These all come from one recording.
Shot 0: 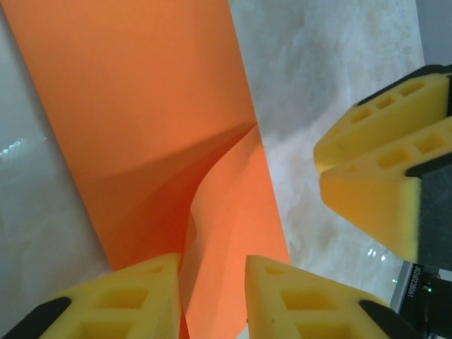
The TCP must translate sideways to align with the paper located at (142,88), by 0.03 metres left.
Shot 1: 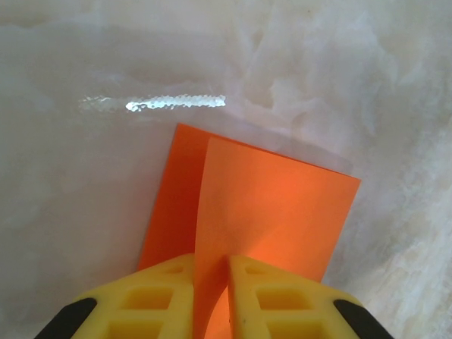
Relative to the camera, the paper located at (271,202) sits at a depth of 0.11 metres.
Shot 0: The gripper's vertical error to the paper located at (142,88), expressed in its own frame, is 0.05 metres up.
